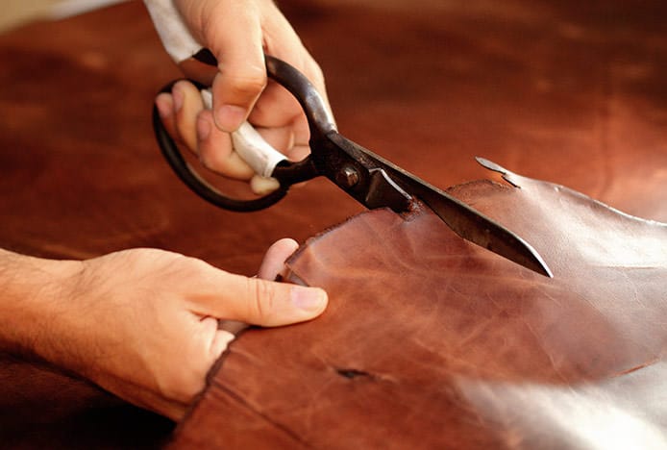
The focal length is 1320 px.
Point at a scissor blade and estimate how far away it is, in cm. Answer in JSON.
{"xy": [433, 197], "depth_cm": 73.1}
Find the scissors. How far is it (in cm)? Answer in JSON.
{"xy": [340, 170], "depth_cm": 77.8}
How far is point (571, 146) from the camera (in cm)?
101.0
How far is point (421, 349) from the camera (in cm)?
67.6
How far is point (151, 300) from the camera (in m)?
0.673
